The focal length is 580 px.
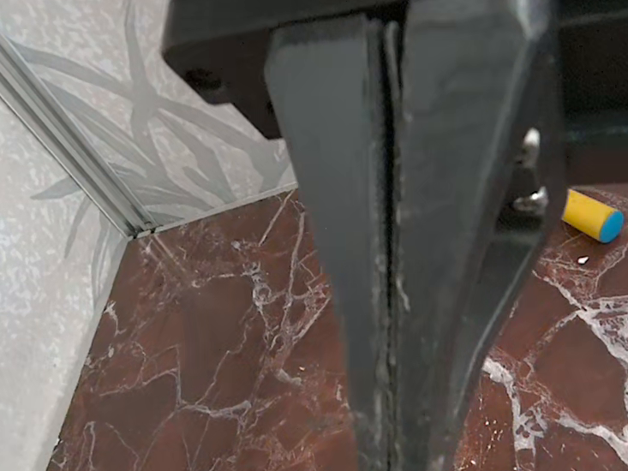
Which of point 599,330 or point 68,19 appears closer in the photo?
point 599,330

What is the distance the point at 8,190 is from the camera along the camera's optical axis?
2.257 ft

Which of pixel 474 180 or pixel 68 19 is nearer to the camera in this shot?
pixel 474 180

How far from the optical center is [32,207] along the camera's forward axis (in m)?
0.712

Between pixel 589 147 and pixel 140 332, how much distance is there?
0.589 metres

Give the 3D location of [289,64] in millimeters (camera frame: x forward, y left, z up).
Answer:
(104, 4, 26)

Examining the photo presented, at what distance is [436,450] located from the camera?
0.310 ft

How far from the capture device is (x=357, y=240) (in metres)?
0.097

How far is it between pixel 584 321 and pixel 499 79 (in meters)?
0.388

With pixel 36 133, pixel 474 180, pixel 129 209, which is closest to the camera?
pixel 474 180

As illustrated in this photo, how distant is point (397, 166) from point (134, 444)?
20.25 inches

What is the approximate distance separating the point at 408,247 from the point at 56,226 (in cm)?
72.1

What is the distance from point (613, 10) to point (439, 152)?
0.127ft

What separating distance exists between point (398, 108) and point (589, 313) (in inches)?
15.16

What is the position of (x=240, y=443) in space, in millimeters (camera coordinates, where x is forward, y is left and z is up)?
(484, 64, -170)

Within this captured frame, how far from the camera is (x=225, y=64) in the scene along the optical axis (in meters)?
0.119

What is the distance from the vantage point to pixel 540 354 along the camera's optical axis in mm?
419

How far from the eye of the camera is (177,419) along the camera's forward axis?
1.751ft

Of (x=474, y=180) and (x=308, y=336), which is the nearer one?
(x=474, y=180)

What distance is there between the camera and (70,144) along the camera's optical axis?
76.2 cm

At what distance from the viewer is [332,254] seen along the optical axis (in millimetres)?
99

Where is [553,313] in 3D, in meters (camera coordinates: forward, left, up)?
(0.437, -0.187, -0.059)

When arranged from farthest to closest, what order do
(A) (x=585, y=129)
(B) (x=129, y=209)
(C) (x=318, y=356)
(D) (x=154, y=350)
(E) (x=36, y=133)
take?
1. (B) (x=129, y=209)
2. (E) (x=36, y=133)
3. (D) (x=154, y=350)
4. (C) (x=318, y=356)
5. (A) (x=585, y=129)
